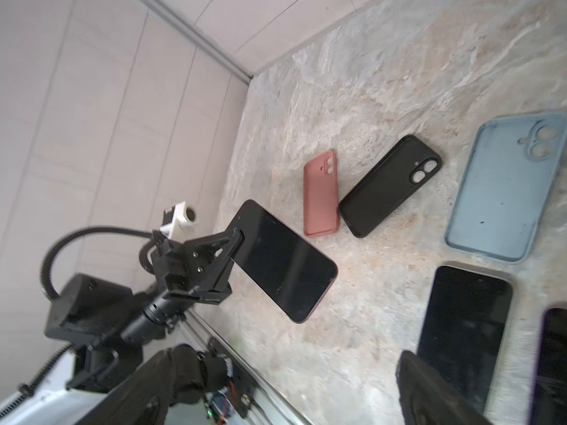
If the left half of the photo were blacked out, could you still see the grey-blue case at pixel (x=517, y=149)?
Yes
Nudging the grey-blue case at pixel (x=517, y=149) so it sits nearer the image's vertical centre line means moving it which way, right or left?
Left
